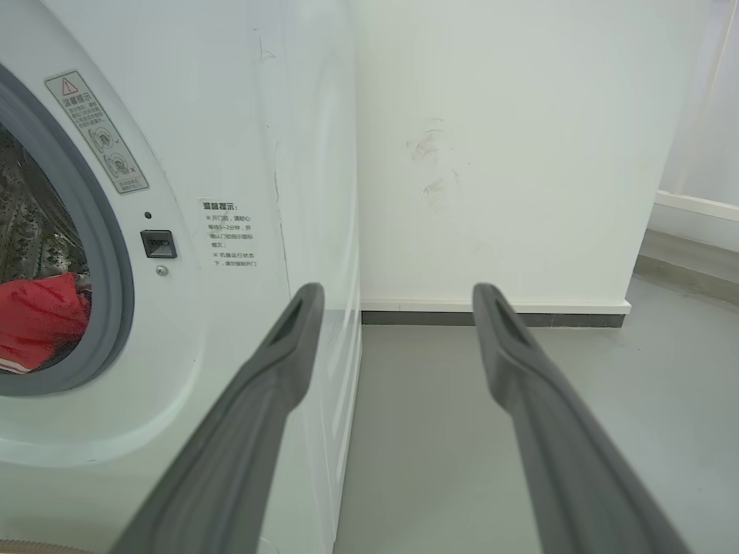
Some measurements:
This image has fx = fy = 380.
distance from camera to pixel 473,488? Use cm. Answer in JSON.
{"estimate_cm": 61.2}
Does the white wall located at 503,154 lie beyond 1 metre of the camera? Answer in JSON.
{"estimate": false}
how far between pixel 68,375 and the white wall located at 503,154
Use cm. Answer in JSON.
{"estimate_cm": 80.9}
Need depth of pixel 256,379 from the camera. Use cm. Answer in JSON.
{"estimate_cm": 7.9}
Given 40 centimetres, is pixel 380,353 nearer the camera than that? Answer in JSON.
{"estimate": false}
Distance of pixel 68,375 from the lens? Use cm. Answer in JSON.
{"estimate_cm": 36.8}
